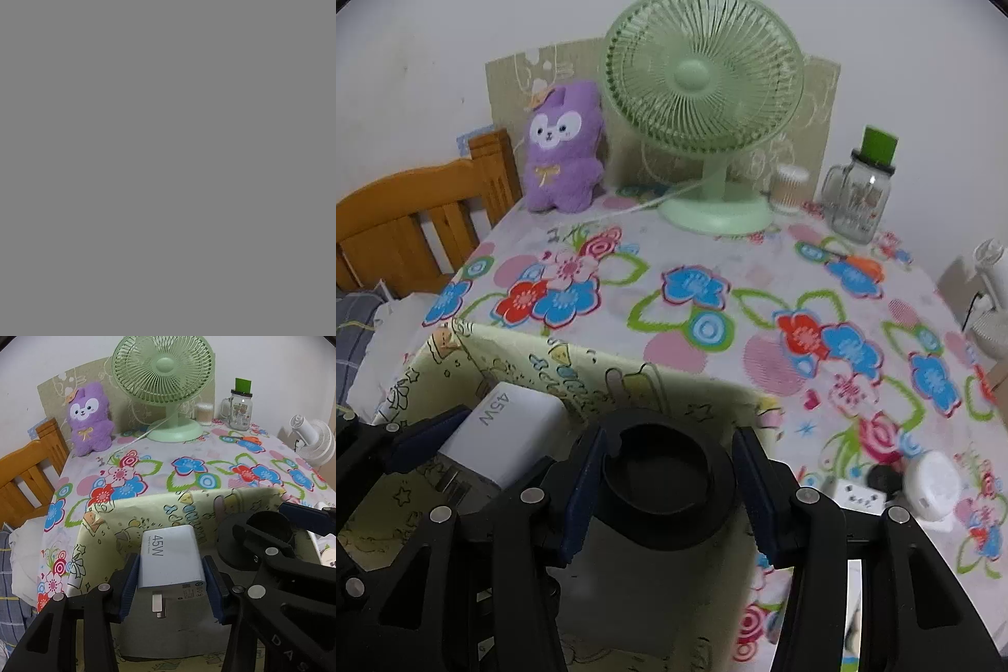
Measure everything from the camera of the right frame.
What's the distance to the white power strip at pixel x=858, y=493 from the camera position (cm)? Approximately 16.8 cm.
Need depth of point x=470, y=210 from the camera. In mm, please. Its depth is about 539 mm.
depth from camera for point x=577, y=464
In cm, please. 8.9 cm or so.
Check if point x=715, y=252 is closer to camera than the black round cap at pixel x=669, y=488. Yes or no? no
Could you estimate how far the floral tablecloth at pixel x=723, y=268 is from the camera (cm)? Estimated at 35.4 cm.
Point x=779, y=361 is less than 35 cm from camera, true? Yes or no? yes
